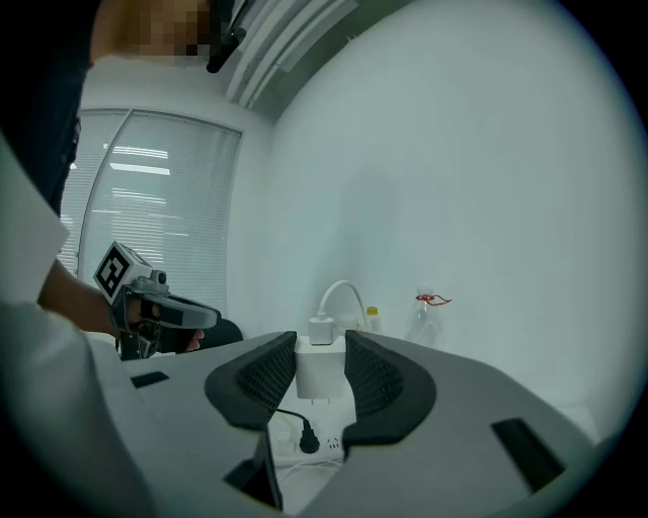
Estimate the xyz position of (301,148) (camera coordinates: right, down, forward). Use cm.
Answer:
(-13.5, -63.6, 77.8)

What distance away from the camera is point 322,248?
1.948 ft

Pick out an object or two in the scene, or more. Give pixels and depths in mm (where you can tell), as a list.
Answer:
- black plug [307,443]
- white charger [320,369]: 96 mm

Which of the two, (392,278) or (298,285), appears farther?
(298,285)

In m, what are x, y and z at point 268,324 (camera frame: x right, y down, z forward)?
(-0.371, 0.451, 0.943)

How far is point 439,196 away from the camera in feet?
0.974

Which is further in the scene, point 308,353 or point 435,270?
point 435,270

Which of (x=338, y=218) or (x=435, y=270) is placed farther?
(x=338, y=218)

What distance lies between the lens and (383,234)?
41.0 cm

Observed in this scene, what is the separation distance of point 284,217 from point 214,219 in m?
0.564

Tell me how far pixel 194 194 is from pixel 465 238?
4.654 feet

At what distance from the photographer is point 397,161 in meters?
0.374

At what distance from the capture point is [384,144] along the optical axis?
40.3 centimetres

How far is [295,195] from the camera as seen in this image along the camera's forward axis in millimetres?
779

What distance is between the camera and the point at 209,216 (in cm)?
91.8

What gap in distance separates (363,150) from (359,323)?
0.577 m

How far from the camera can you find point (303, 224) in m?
0.700

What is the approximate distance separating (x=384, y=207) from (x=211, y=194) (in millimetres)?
1170
